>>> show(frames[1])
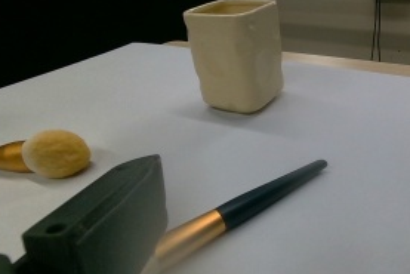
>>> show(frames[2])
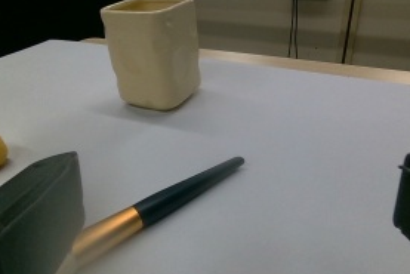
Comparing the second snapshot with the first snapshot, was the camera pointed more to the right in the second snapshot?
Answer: yes
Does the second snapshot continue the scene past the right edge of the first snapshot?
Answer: yes
